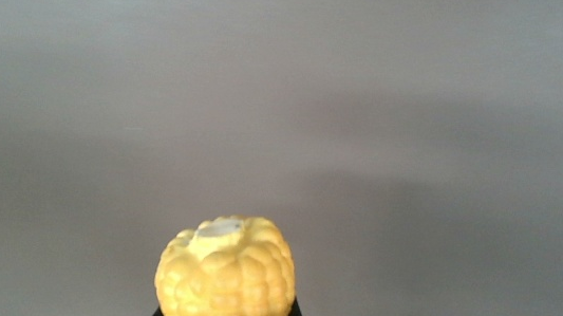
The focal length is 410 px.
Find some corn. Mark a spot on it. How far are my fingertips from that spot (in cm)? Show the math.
Where the fingertips would meet: pixel (235, 307), depth ≈ 16.4 cm
Corn: pixel (225, 273), depth ≈ 12.2 cm
Forward = object depth - fingertip depth = 12.2 - 16.4 = -4.2 cm
Right of the fingertips ≈ 0.0 cm
Down from the fingertips ≈ -2.5 cm
Total distance = √(forward² + right² + down²) = √((-4.2)² + 0.0² + (-2.5)²) = 4.9 cm
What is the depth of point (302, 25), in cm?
28.0
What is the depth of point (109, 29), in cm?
29.4
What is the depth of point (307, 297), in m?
0.34
